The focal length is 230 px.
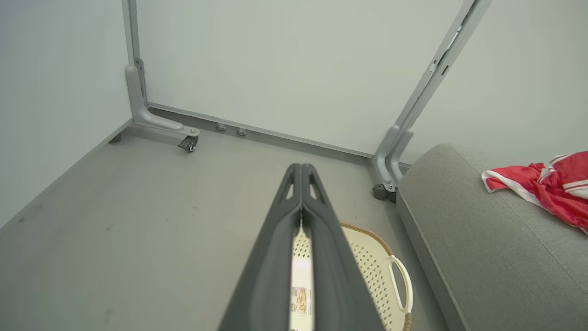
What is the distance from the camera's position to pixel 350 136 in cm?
92.9

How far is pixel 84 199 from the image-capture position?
1.833 feet

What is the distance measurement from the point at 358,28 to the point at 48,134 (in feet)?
2.73

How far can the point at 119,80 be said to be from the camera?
61.6 centimetres

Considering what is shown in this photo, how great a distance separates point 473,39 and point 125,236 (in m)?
1.16

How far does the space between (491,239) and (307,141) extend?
64.7 cm

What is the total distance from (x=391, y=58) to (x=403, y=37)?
0.07m

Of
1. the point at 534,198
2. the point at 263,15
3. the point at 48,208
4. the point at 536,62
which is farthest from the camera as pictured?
the point at 536,62

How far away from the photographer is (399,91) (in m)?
0.82

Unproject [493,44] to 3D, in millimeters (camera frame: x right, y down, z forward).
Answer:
(663, -379, 722)

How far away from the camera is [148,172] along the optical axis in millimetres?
683

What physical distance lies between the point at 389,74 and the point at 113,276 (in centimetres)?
94.7

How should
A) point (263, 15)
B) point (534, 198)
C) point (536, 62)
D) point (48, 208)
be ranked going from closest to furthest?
point (534, 198), point (48, 208), point (263, 15), point (536, 62)

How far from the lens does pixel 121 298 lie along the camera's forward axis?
0.42 meters

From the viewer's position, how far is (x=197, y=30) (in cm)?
68.9

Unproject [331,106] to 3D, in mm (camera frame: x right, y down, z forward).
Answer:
(140, -193, 850)

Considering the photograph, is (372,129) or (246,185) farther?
(372,129)

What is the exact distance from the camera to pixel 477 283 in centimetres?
44.5

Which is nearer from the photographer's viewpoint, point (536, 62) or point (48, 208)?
point (48, 208)

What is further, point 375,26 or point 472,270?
point 375,26

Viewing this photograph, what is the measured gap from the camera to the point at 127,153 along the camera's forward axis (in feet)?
2.35

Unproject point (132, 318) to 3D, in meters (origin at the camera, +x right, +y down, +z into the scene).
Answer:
(-0.303, 0.302, 0.405)

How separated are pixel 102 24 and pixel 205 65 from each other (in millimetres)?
292
